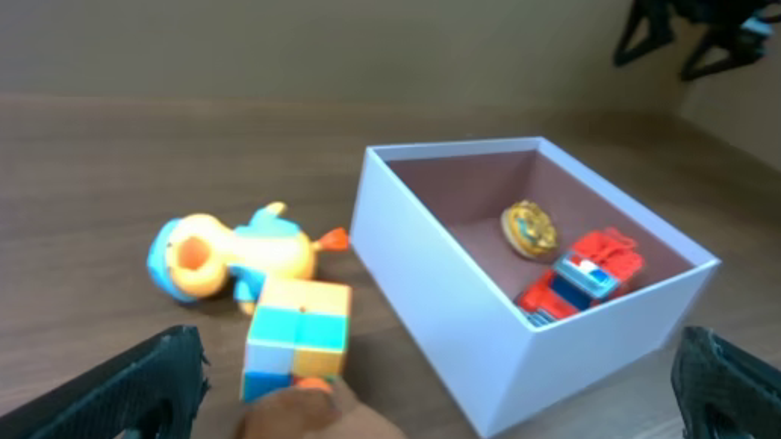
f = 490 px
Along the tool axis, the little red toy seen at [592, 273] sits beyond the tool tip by 0.200 m.
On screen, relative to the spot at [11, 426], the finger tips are higher.
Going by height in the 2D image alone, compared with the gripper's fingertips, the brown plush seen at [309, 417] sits lower.
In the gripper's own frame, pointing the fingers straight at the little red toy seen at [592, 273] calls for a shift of 0.104 m to the right and 0.133 m down.
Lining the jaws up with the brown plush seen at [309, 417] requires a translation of 0.054 m to the left and 0.107 m down.
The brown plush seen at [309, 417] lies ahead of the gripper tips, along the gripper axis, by 0.068 m.
